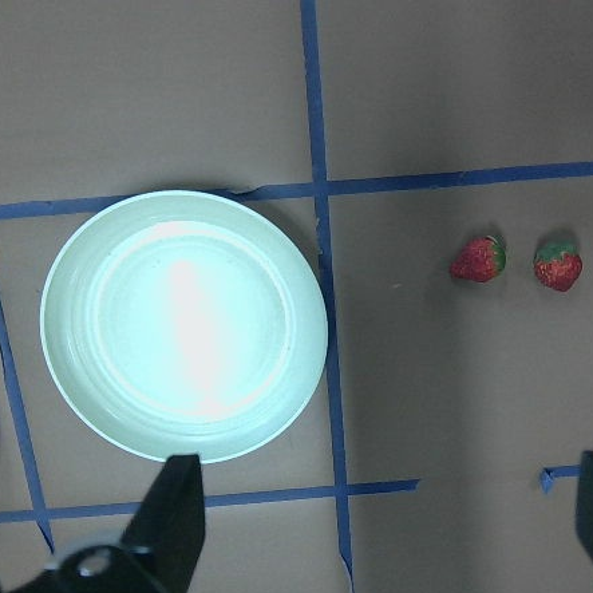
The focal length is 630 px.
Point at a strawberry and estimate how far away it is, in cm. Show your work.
Pixel: (481, 261)
Edge pixels: (464, 278), (499, 243)
Apparent size = √((499 - 464)² + (278 - 243)²) = 49 px
True size ≈ 3.3 cm
Depth = focal length × true size / apparent size = 630 × 3.3 / 49 = 42.4 cm
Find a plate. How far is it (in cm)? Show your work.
Pixel: (182, 317)
Edge pixels: (40, 326), (325, 326)
Apparent size = 325 - 40 = 285 px
True size ≈ 19.6 cm
Depth = focal length × true size / apparent size = 630 × 19.6 / 285 = 43.3 cm
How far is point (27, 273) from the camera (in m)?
0.443
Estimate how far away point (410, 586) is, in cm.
52.7
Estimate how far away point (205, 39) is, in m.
0.407
